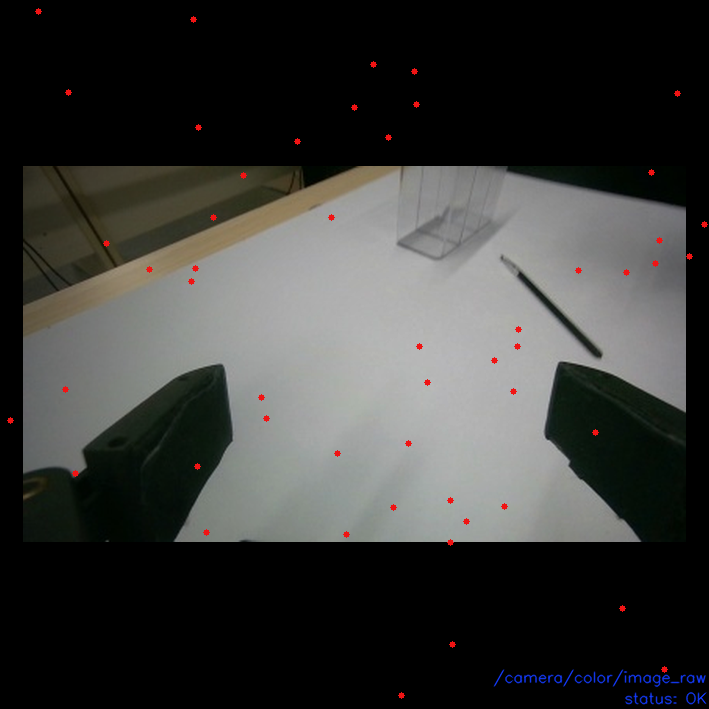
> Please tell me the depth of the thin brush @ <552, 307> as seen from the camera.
~29.8 cm
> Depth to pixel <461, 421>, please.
~22.2 cm
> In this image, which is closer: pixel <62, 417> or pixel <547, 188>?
pixel <62, 417>
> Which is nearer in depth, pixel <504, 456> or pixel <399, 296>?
pixel <504, 456>
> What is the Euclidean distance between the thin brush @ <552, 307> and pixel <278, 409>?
~24.8 cm
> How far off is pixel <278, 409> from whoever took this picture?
~23.0 cm
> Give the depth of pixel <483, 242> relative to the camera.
~38.2 cm
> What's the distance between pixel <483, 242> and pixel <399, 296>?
~14.4 cm
